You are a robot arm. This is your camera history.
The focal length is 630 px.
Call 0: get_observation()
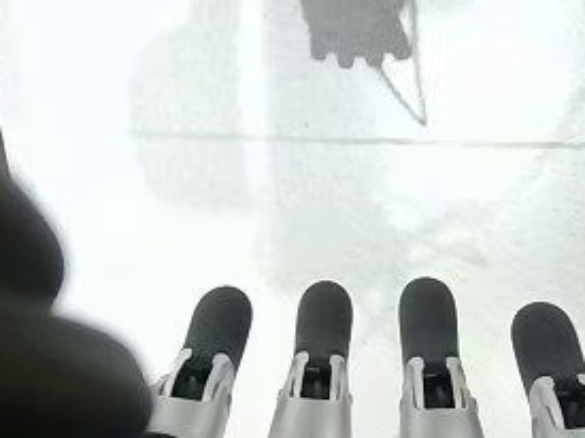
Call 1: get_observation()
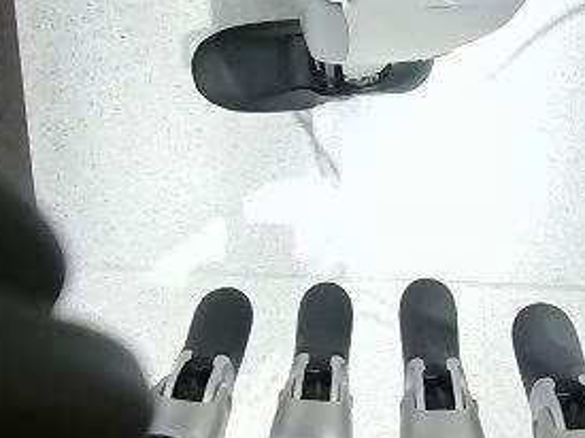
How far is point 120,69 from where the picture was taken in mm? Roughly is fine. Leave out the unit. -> 523
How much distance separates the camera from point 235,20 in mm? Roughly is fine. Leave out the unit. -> 511
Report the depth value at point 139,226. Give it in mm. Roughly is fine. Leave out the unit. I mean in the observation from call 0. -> 612
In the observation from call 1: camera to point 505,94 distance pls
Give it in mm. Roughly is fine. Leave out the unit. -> 499
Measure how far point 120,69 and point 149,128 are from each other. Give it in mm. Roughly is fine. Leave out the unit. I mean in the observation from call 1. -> 49
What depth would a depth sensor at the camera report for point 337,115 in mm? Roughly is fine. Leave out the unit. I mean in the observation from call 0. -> 557
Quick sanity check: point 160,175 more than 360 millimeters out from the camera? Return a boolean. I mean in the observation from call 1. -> true
